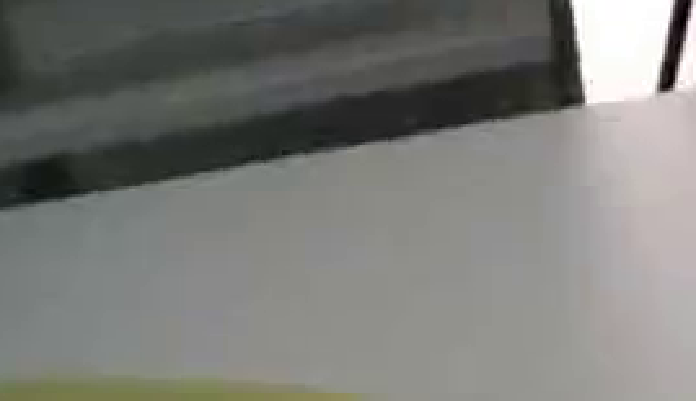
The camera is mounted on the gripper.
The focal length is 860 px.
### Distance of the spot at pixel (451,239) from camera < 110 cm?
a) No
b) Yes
b

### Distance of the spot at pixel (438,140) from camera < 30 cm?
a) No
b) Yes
a

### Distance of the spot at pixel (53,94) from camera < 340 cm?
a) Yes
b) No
a

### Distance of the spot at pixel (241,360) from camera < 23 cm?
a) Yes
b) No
b

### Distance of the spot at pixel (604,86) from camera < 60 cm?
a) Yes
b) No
b

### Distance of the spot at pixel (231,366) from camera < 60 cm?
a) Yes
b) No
a

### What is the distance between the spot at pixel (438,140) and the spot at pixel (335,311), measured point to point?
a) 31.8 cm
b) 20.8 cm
b

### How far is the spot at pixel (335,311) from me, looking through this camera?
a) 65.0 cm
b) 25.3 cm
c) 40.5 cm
c

